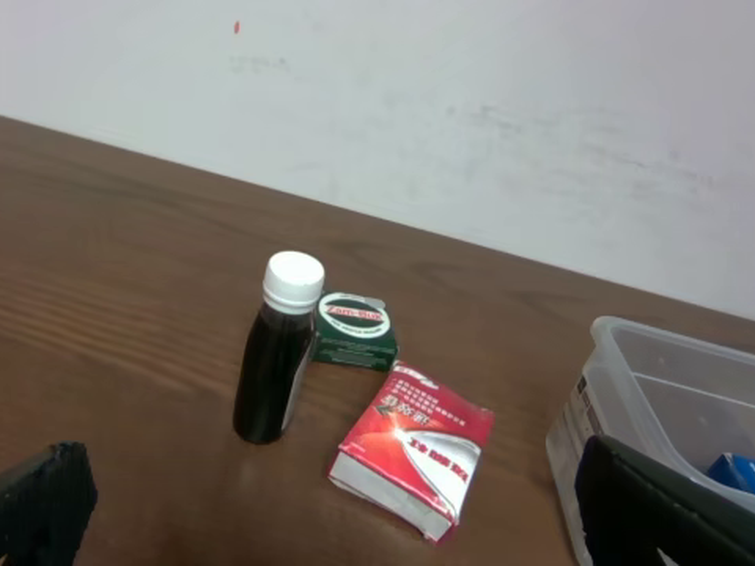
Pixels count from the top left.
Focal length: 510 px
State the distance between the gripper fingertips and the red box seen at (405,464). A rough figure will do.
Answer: about 188 mm
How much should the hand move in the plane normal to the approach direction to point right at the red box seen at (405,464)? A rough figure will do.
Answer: 43 mm right, 131 mm down
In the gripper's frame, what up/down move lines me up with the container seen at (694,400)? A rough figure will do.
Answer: 138 mm down
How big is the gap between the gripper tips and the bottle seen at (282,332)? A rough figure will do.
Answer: about 168 mm
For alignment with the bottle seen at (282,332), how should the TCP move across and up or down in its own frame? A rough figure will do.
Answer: 21 mm left, 65 mm down
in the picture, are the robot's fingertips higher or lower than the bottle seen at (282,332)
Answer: lower
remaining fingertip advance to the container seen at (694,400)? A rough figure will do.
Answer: about 189 mm
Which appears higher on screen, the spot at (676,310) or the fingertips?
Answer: the spot at (676,310)
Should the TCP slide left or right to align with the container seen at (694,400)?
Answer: right
